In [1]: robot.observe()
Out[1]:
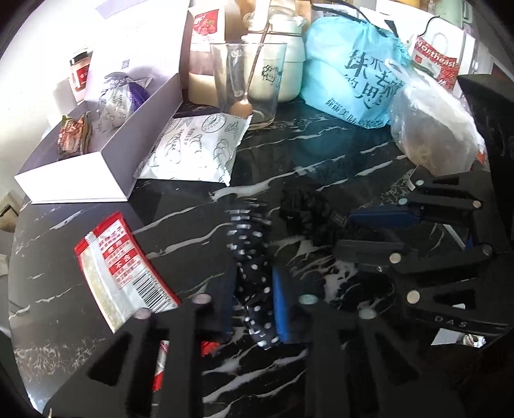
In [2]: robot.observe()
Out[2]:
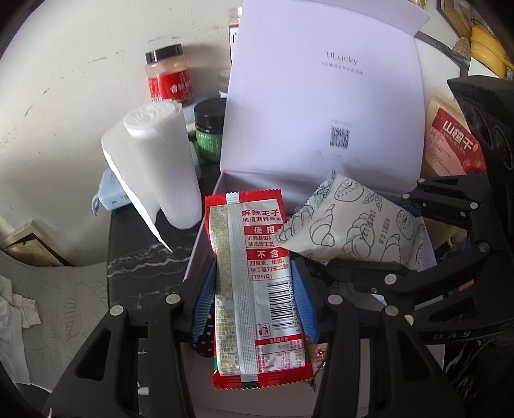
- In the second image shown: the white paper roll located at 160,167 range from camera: 6 inches.
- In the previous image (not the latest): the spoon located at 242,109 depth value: 8 inches.
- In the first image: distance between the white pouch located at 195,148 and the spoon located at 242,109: 4 inches.
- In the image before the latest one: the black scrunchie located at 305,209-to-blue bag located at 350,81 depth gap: 2 inches.
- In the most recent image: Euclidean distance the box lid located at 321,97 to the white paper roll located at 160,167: 6 inches.
